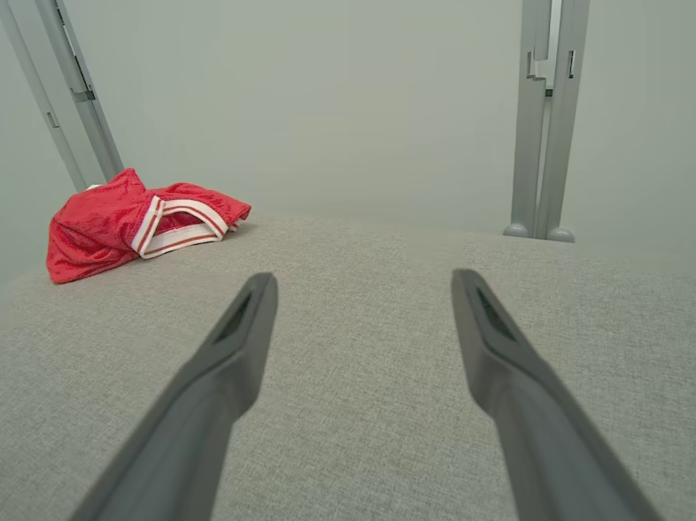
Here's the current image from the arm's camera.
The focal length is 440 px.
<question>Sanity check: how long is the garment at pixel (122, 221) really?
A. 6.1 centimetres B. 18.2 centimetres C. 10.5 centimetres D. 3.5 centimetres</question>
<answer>B</answer>
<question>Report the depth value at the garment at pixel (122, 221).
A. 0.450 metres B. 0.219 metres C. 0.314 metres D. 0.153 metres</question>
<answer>A</answer>
